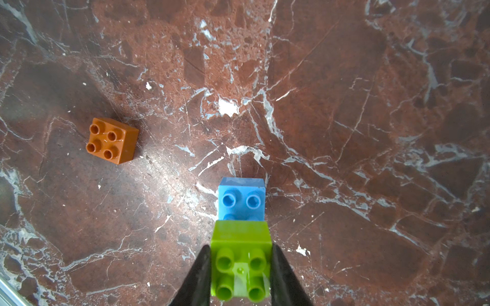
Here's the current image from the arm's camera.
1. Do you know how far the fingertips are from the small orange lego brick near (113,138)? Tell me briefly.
Estimated at 14.3 cm.
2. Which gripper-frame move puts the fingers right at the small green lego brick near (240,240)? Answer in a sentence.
That's 0.0 cm to the right, 1.2 cm up and 0.2 cm back.
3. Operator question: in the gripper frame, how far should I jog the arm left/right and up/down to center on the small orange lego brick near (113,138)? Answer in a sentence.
To line the gripper up with the small orange lego brick near (113,138) in its own frame, it should move 11.4 cm to the left and 3.1 cm up.
